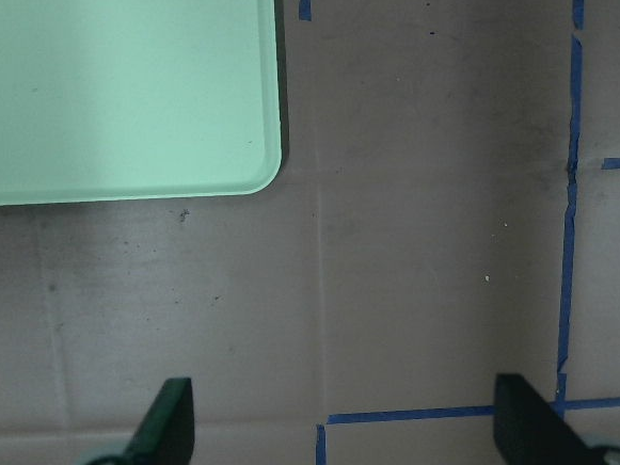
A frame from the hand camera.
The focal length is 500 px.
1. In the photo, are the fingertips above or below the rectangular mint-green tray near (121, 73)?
The fingertips appear below the rectangular mint-green tray near (121, 73) in the photo.
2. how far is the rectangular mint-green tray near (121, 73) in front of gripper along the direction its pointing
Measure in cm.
Depth-wise, along the approach, the rectangular mint-green tray near (121, 73) lies in front of the fingers by 27 centimetres.
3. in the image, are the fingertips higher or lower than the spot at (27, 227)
In the image, the fingertips appear lower than the spot at (27, 227).
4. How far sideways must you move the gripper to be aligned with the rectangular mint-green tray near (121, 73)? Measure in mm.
The TCP must translate sideways to align with the rectangular mint-green tray near (121, 73), by 169 millimetres left.
